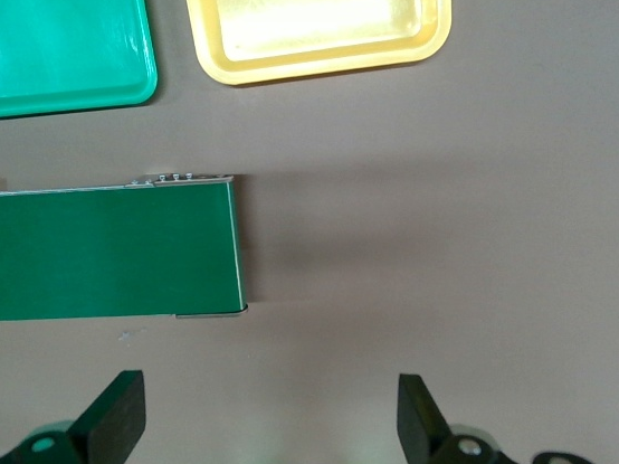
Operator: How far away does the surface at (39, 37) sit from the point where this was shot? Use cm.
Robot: 47.0 cm from the camera.
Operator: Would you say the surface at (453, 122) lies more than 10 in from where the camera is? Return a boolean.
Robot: true
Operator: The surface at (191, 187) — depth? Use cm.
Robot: Depth: 45.3 cm.
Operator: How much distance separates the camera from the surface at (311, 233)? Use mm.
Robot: Close to 534 mm.
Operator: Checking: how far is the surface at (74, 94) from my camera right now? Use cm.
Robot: Its depth is about 48.0 cm.
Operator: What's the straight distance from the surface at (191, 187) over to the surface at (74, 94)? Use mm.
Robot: Best guess: 180 mm.
